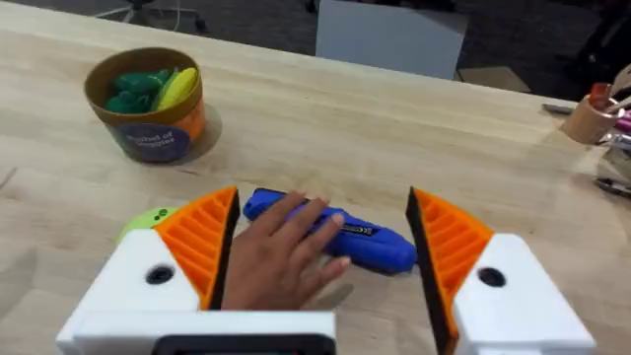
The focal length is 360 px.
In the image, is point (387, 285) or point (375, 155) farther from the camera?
point (375, 155)

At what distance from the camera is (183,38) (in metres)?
0.660

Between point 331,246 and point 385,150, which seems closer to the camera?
point 331,246

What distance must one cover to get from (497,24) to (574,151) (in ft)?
6.425

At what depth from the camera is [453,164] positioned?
600mm

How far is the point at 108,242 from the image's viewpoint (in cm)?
46.7

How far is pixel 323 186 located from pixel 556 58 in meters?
2.232

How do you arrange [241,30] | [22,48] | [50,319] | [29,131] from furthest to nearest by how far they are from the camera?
[241,30] > [22,48] > [29,131] > [50,319]

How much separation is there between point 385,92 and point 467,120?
15.6 centimetres

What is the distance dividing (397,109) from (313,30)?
1735mm

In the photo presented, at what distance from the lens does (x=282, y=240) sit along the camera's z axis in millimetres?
350

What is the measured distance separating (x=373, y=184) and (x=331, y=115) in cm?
14.3

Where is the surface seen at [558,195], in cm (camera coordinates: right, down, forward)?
(39.5, 3.9, 59.6)

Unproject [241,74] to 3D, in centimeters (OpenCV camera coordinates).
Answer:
(-13.8, -17.3, 63.5)

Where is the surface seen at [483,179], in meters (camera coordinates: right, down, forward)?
(0.269, 0.012, 0.592)

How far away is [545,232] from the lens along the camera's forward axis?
1.835ft

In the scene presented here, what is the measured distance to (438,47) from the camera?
1.712 m

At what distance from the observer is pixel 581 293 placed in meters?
0.517

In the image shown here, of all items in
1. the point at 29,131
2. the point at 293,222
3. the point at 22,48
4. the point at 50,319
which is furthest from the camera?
the point at 22,48

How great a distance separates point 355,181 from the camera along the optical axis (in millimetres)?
559

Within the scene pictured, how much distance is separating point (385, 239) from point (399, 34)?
1495 millimetres

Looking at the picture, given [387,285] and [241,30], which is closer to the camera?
[387,285]

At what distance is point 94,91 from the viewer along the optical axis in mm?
468
